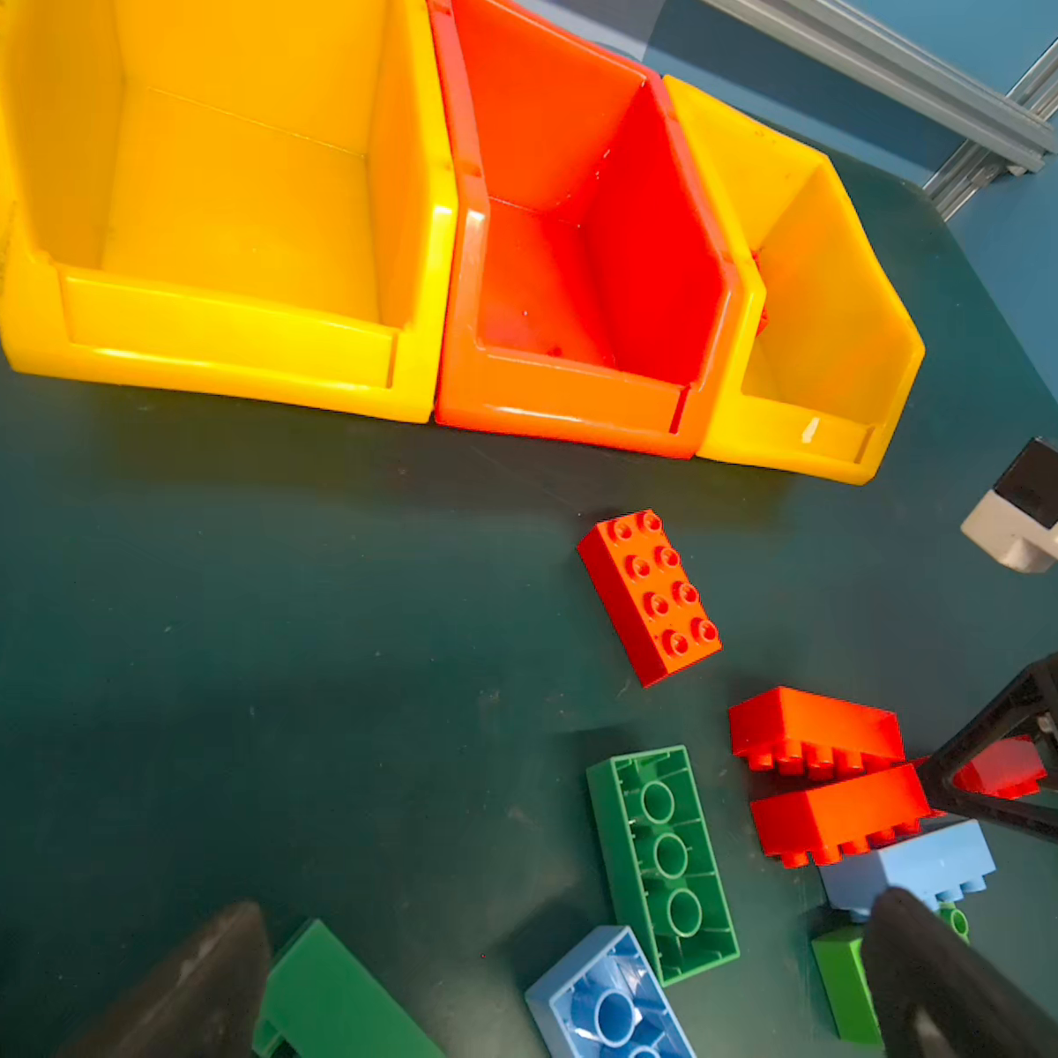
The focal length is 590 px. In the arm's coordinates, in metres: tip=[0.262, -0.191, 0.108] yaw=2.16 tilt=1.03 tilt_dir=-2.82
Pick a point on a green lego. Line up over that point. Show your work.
Green lego: pixel (655, 843)
Going straight down, the gripper lands at: (413, 927)
Gap right in the picture ≈ 0.071 m
Gap up in the picture ≈ 0.022 m
Picture right, in the arm's axes = (cos(yaw), sin(yaw)) = (cos(2.16), sin(2.16)) = (-0.556, 0.831)
Picture up, in the arm's axes = (-sin(yaw), cos(yaw)) = (-0.831, -0.556)
Move = gap right * picture right + gap up * picture up = 0.071 * (-0.556, 0.831) + 0.022 * (-0.831, -0.556) = (-0.058, 0.047) m
New position = tip + move = (0.262, -0.191) + (-0.058, 0.047) = (0.204, -0.144) m
Distance to move = sqrt((-0.058)^2 + 0.047^2) = 0.075 m
Lined up already (within 0.02 m)? 0.075 >= 0.02, so no
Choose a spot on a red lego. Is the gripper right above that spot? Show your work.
Red lego: pixel (661, 622)
Going straight down, the gripper lands at: (413, 927)
Gap right in the picture ≈ 0.081 m
Gap up in the picture ≈ 0.096 m
Picture right, in the arm's axes = (cos(yaw), sin(yaw)) = (cos(2.16), sin(2.16)) = (-0.556, 0.831)
Picture up, in the arm's axes = (-sin(yaw), cos(yaw)) = (-0.831, -0.556)
Move = gap right * picture right + gap up * picture up = 0.081 * (-0.556, 0.831) + 0.096 * (-0.831, -0.556) = (-0.125, 0.014) m
New position = tip + move = (0.262, -0.191) + (-0.125, 0.014) = (0.137, -0.177) m
Distance to move = sqrt((-0.125)^2 + 0.014^2) = 0.126 m
Lined up (within 0.02 m)? 0.126 >= 0.02, so no
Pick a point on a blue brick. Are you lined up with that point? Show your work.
Blue brick: pixel (937, 865)
Going straight down, the gripper lands at: (413, 927)
Gap right in the picture ≈ 0.193 m
Gap up in the picture ≈ 0.018 m
Picture right, in the arm's axes = (cos(yaw), sin(yaw)) = (cos(2.16), sin(2.16)) = (-0.556, 0.831)
Picture up, in the arm's axes = (-sin(yaw), cos(yaw)) = (-0.831, -0.556)
Move = gap right * picture right + gap up * picture up = 0.193 * (-0.556, 0.831) + 0.018 * (-0.831, -0.556) = (-0.122, 0.150) m
New position = tip + move = (0.262, -0.191) + (-0.122, 0.150) = (0.140, -0.041) m
Distance to move = sqrt((-0.122)^2 + 0.150^2) = 0.193 m
Lined up (within 0.02 m)? 0.193 >= 0.02, so no
